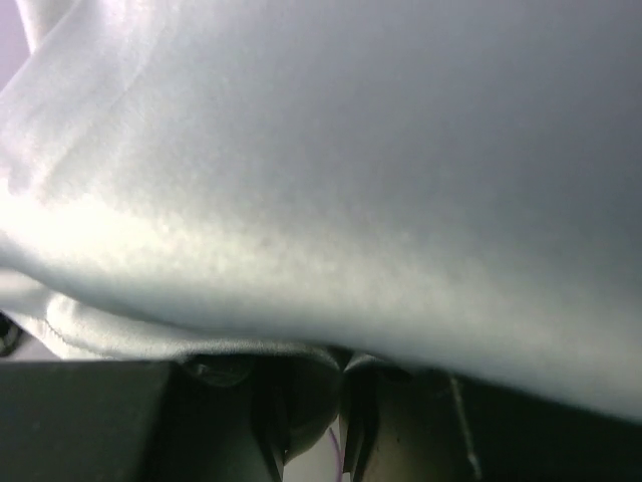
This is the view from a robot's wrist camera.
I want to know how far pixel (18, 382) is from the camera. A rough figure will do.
~3 centimetres

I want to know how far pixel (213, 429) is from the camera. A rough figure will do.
~3 centimetres

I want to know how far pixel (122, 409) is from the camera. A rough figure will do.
~3 centimetres

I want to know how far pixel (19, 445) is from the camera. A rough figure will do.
~3 centimetres

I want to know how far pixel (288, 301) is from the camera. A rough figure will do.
~7 centimetres

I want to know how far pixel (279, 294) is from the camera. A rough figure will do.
~7 centimetres

